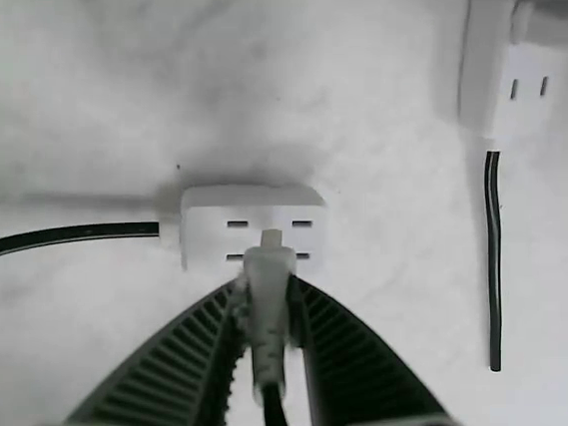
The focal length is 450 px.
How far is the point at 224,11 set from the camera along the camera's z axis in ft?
0.438

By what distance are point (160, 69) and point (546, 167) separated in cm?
16.0

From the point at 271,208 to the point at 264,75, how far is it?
45 mm

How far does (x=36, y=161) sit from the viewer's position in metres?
0.139

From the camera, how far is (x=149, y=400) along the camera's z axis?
0.281 ft

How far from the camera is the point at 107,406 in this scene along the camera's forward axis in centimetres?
8.4

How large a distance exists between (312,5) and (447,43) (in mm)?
50

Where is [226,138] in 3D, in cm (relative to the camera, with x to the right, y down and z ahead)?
(-1.9, -2.5, 15.1)

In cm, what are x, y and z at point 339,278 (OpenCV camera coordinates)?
(2.4, 2.8, 19.4)

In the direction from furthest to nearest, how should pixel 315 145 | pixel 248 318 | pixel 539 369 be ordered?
pixel 539 369, pixel 315 145, pixel 248 318

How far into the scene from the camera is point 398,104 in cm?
16.2

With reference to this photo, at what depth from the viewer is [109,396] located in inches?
3.40

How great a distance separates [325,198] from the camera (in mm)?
174

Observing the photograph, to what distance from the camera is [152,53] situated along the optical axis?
0.134m

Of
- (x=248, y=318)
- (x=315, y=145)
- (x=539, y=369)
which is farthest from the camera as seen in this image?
(x=539, y=369)

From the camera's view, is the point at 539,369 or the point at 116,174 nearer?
the point at 116,174

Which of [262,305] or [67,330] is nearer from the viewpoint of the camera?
[262,305]

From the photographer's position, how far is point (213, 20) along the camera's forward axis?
0.134 meters

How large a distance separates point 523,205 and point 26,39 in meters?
0.196

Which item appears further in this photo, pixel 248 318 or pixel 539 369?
pixel 539 369

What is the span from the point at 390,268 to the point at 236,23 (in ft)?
0.392

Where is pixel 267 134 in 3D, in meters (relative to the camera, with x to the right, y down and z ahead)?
(-0.006, -0.027, 0.154)

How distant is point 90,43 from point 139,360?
0.090 meters
